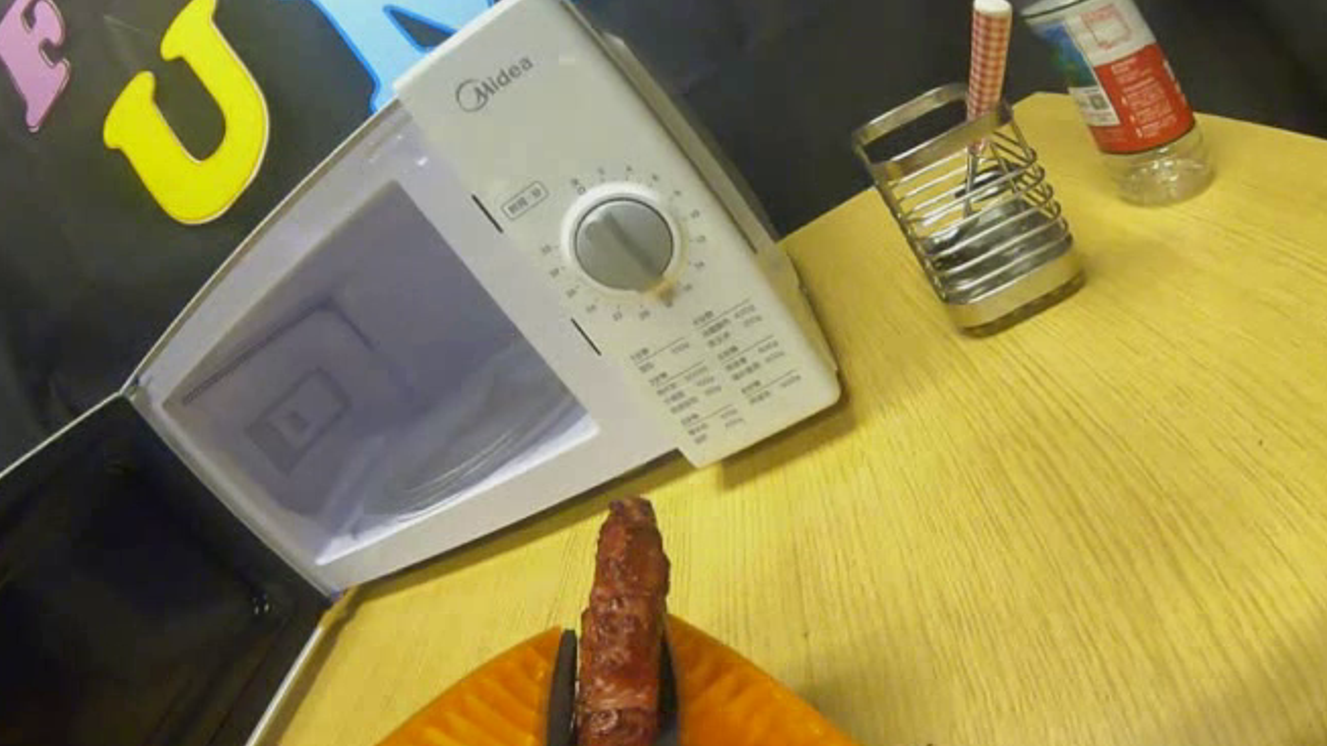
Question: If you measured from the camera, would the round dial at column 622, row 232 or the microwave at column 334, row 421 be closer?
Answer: The round dial

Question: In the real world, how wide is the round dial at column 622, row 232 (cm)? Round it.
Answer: Approximately 4 cm

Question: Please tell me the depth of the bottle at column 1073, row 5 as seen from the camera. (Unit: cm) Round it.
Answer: Approximately 20 cm

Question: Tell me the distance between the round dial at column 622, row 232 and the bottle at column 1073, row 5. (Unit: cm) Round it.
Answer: Approximately 24 cm

